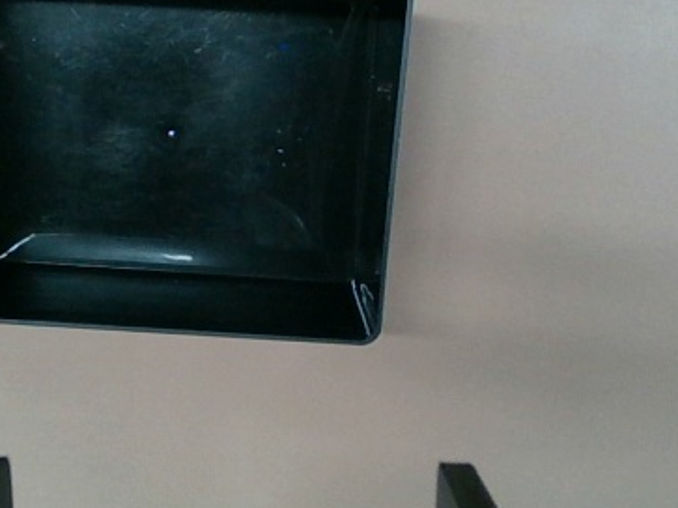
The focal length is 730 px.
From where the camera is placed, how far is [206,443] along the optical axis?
63.2cm

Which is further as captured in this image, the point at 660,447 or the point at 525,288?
the point at 660,447

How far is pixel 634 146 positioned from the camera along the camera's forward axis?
1.872 ft

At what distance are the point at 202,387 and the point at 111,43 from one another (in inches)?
11.49

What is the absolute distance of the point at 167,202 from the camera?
0.566 metres

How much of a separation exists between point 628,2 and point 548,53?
2.62 inches

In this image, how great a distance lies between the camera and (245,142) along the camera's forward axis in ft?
1.818

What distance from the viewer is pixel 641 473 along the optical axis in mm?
658

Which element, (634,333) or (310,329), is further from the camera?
(634,333)

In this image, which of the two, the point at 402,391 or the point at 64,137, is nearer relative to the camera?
the point at 64,137

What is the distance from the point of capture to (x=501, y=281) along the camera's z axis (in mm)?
599

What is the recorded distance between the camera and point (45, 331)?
594 millimetres

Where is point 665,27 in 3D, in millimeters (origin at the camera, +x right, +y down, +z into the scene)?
(240, -168, 545)

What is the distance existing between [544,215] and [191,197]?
279 millimetres

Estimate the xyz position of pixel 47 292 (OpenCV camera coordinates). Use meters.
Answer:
(-0.218, 0.029, 0.526)

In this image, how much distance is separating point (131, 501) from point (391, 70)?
439mm

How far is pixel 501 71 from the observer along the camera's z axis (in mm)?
548

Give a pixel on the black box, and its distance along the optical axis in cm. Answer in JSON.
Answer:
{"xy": [154, 303], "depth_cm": 52.6}
